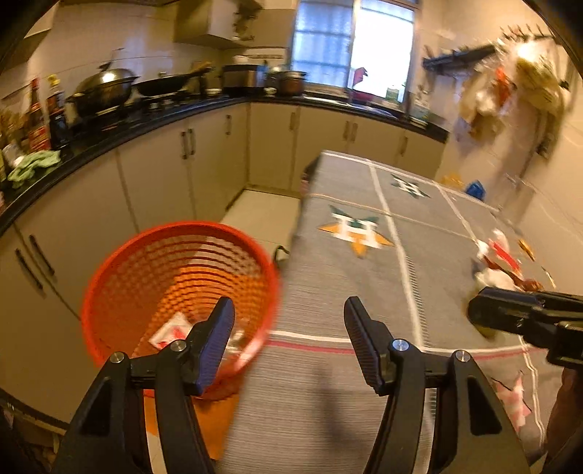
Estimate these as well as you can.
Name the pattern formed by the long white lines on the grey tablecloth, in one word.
Stripes
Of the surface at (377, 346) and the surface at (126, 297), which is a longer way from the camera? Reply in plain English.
The surface at (126, 297) is more distant.
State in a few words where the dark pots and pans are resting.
On the black countertop
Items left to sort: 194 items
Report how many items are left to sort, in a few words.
194 items
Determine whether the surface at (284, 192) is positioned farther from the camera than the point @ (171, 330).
Yep
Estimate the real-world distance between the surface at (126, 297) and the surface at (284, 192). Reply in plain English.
162.2 centimetres
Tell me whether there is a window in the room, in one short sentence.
Yes, there is a window at the back of the room.
